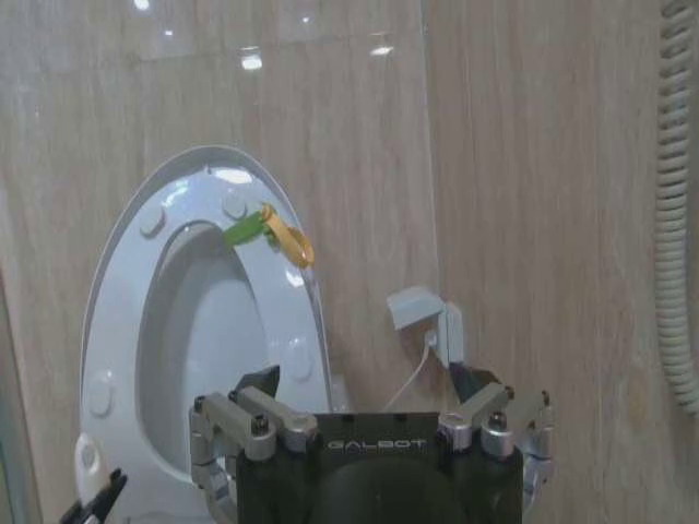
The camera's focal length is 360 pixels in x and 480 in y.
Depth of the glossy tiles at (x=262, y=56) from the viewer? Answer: 87.7 cm.
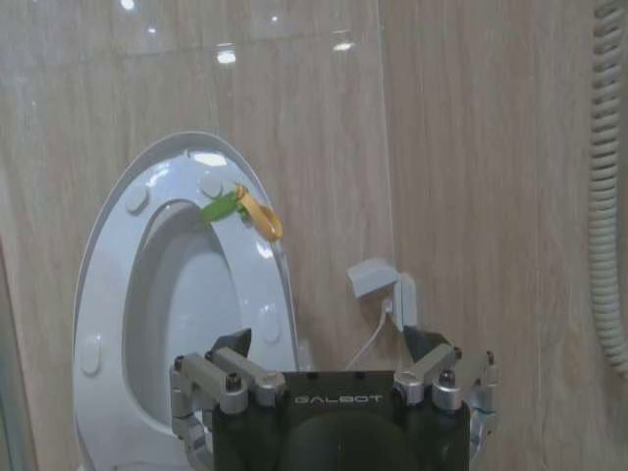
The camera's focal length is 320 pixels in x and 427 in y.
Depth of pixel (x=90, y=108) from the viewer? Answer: 85.8 cm.
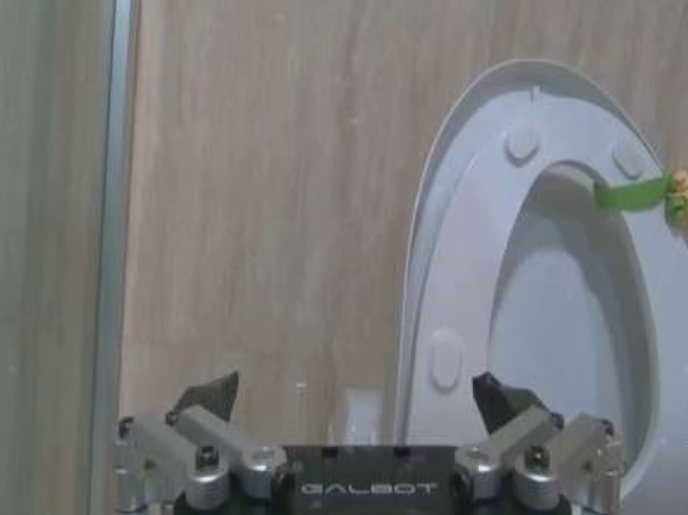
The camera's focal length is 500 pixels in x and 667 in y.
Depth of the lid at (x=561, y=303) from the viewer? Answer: 64.9 cm.
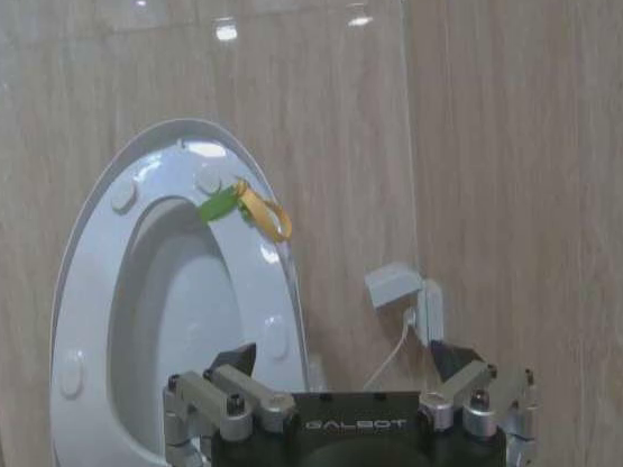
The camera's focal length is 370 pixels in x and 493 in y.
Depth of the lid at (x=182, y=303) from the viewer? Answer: 64.5 cm.
